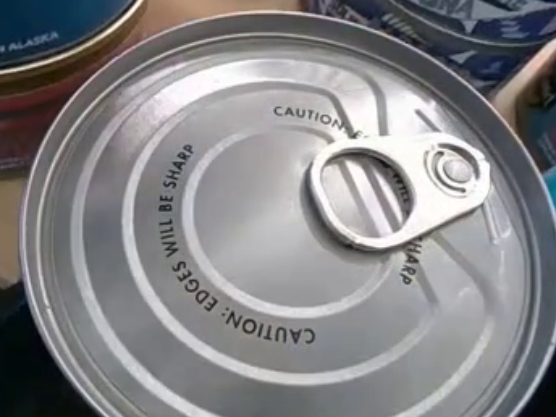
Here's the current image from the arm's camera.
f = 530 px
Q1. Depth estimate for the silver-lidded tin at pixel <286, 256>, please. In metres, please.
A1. 0.082 m.

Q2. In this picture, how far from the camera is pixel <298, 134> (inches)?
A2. 3.6 in.

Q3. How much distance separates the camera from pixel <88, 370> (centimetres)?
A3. 7.0 cm.

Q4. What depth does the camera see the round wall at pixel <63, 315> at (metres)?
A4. 0.074 m.

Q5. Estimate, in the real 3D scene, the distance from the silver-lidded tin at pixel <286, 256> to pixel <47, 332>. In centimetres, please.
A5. 3.6 cm.

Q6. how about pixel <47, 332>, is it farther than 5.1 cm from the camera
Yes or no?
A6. Yes.

